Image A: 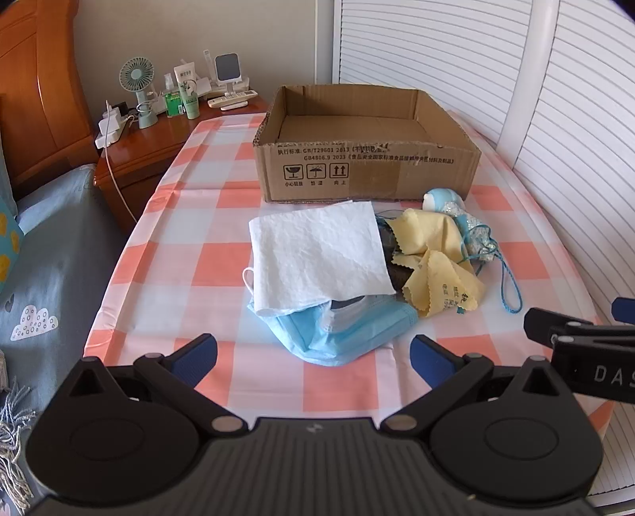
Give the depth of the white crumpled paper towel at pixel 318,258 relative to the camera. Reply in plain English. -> Relative to the camera, the white crumpled paper towel at pixel 318,258 sits at a depth of 24.8cm.
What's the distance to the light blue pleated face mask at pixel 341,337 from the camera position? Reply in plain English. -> The camera is separated from the light blue pleated face mask at pixel 341,337 by 19.8cm.
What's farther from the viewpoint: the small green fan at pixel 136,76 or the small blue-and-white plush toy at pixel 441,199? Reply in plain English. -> Of the small green fan at pixel 136,76 and the small blue-and-white plush toy at pixel 441,199, the more distant from the viewpoint is the small green fan.
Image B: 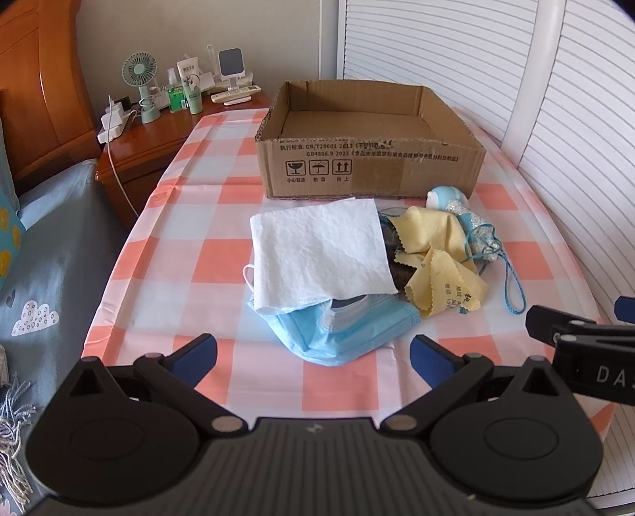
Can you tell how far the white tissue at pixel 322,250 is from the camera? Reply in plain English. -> The depth of the white tissue at pixel 322,250 is 24.8cm.
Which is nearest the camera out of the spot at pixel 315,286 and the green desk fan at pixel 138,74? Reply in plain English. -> From the camera's viewpoint, the closer of the spot at pixel 315,286 and the green desk fan at pixel 138,74 is the spot at pixel 315,286.
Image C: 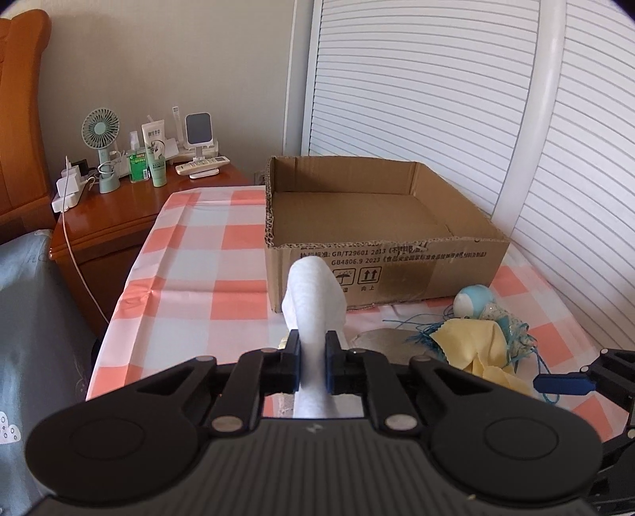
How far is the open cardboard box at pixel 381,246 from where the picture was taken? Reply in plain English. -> From the viewpoint of this photo, the open cardboard box at pixel 381,246 is 24.3cm away.
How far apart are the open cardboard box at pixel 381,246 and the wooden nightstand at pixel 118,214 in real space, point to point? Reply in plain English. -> The real-world distance between the open cardboard box at pixel 381,246 and the wooden nightstand at pixel 118,214 is approximately 53.5cm.
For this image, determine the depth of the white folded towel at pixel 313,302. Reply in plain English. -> Looking through the camera, the white folded towel at pixel 313,302 is about 14.6cm away.
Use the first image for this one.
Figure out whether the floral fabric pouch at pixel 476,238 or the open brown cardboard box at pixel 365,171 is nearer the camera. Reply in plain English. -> The open brown cardboard box at pixel 365,171 and the floral fabric pouch at pixel 476,238 differ in depth, and the closer of them is the floral fabric pouch.
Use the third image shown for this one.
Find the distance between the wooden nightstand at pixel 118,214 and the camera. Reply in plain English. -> The camera's distance to the wooden nightstand at pixel 118,214 comes out to 50.6cm.
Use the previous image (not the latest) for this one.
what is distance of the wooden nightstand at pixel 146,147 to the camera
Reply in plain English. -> From where the picture was taken, the wooden nightstand at pixel 146,147 is about 56.3cm away.
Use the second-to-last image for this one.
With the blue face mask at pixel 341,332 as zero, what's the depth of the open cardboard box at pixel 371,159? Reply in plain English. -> The offset in depth of the open cardboard box at pixel 371,159 relative to the blue face mask at pixel 341,332 is 9.8cm.
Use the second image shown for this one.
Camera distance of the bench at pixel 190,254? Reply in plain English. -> The bench at pixel 190,254 lies at roughly 29.1cm from the camera.
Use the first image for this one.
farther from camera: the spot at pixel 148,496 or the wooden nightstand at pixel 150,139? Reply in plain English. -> Of the spot at pixel 148,496 and the wooden nightstand at pixel 150,139, the more remote from the camera is the wooden nightstand at pixel 150,139.
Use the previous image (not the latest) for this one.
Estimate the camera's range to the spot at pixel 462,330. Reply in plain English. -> From where the picture was taken, the spot at pixel 462,330 is about 23.1cm away.
